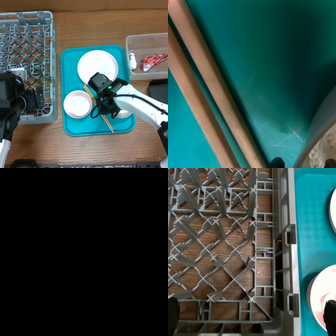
<question>Tell which is farther away: the point at (257,149) or the teal tray seen at (291,14).</question>
<answer>The point at (257,149).</answer>
<question>Looking at this photo, what's the depth of the chopsticks seen at (189,69), in cm?</question>
<answer>10.8 cm.</answer>
<question>How far does the camera sit from the point at (184,111), in cm?</question>
<answer>12.0 cm.</answer>
